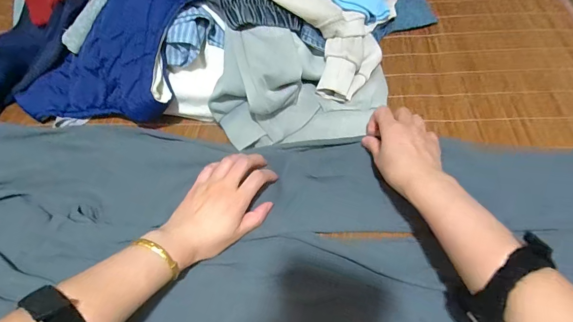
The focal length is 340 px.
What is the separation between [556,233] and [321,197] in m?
0.252

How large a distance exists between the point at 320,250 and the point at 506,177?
24.7 cm

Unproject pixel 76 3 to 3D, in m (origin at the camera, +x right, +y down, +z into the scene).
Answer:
(-0.299, -0.224, 0.486)

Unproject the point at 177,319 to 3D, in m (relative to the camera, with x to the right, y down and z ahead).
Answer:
(-0.111, 0.162, 0.348)

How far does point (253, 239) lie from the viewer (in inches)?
15.39

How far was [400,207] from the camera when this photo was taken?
39.9 cm

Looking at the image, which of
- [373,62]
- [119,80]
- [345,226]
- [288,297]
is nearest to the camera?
[288,297]

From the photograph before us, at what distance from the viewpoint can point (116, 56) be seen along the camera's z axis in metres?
0.461

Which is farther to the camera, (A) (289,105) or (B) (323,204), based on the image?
(A) (289,105)

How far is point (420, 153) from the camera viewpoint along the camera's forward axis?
0.365 meters

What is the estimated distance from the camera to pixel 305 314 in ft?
1.137

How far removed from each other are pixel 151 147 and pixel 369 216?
302mm

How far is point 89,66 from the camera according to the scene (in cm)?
48.9

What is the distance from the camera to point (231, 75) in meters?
0.441

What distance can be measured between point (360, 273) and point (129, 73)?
38.3 centimetres

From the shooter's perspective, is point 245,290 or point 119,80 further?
point 119,80

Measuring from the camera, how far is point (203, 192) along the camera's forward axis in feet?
1.292

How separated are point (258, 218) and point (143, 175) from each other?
0.163 m

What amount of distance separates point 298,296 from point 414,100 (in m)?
0.328

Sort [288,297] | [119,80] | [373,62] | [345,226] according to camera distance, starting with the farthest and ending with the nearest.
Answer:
1. [373,62]
2. [119,80]
3. [345,226]
4. [288,297]

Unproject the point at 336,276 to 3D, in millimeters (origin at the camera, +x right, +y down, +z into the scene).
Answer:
(53, 123, 366)

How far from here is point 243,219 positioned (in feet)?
1.291

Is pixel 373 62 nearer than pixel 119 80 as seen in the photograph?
No
